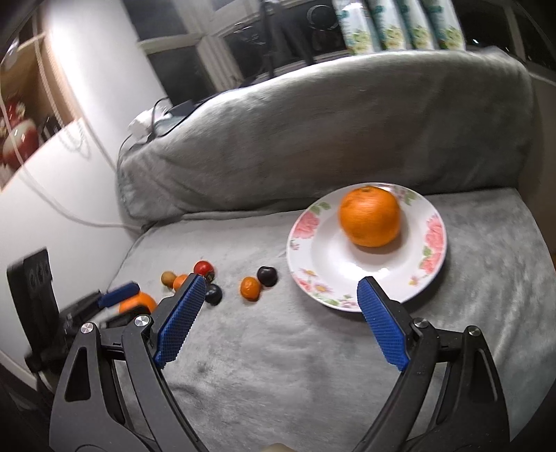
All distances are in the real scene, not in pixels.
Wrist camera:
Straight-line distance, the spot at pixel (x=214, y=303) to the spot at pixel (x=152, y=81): 28 inches.
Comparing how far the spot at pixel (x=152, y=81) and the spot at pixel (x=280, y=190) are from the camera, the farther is the spot at pixel (x=152, y=81).
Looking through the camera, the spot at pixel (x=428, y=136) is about 8 inches away.
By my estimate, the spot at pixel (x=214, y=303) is 10 inches from the camera.
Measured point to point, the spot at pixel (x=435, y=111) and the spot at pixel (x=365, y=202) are 6 inches apart.
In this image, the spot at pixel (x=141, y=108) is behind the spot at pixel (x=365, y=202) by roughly 11 inches.
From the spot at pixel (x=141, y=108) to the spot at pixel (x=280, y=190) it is 22 inches.
